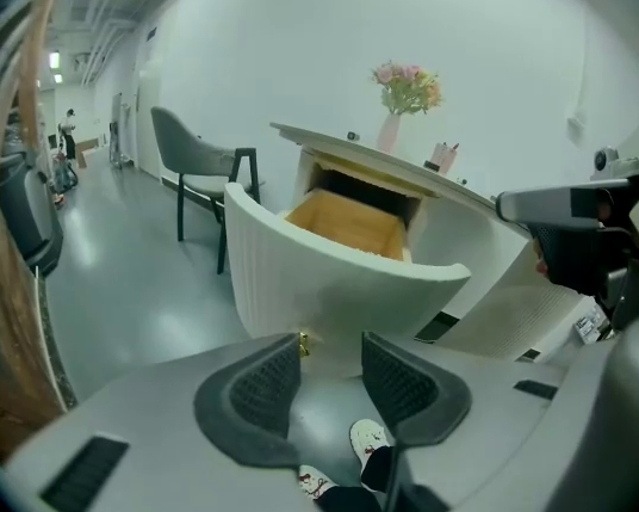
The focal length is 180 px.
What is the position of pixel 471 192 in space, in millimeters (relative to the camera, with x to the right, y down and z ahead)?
(238, -97, 219)

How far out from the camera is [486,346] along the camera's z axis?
490 millimetres

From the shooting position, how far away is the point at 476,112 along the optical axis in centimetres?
46.5

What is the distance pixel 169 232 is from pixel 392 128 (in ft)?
5.014

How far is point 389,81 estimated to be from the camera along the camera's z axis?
0.376 meters

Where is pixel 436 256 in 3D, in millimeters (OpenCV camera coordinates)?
(610, 6, 834)

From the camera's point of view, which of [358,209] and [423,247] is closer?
[358,209]

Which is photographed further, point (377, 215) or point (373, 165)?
point (377, 215)

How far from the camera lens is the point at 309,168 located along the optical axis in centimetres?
37.9

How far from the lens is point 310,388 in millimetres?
640

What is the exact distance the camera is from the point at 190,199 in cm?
156.2

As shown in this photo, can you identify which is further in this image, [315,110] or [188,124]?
[188,124]

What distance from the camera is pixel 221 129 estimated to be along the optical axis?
3.399 feet

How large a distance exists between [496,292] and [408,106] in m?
0.772

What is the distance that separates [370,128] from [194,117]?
4.640 ft

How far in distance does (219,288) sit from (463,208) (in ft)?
4.181

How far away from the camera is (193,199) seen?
1.544 metres
